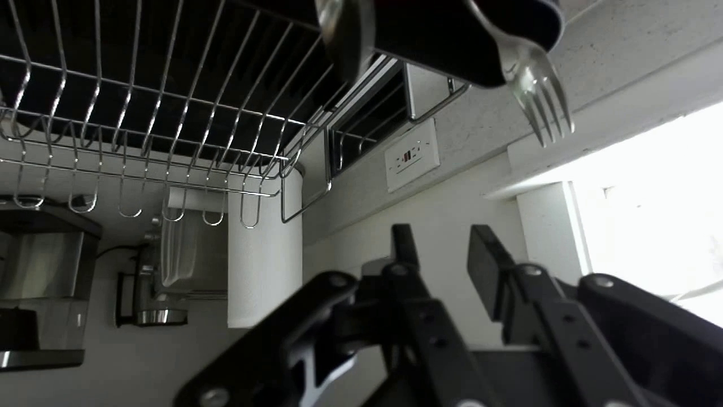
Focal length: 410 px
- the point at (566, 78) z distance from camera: 46cm
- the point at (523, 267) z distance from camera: 13cm
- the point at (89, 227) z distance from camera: 101cm
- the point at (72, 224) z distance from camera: 95cm
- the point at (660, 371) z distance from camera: 10cm
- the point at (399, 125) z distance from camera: 35cm
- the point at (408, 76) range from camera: 34cm
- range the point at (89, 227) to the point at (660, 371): 117cm
